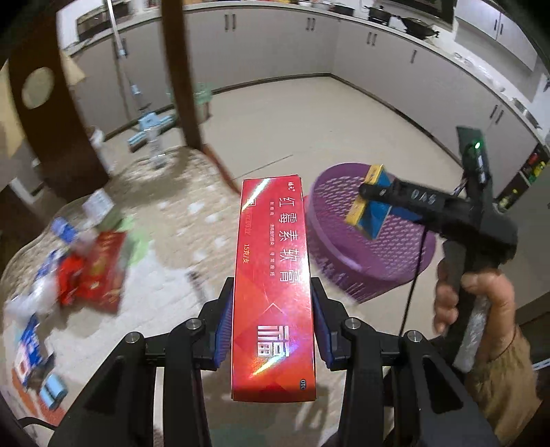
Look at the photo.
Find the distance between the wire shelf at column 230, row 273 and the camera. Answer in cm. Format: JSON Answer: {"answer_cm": null}
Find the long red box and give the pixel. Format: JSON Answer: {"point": [273, 285]}
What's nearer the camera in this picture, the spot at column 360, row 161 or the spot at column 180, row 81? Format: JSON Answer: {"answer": "spot at column 180, row 81"}
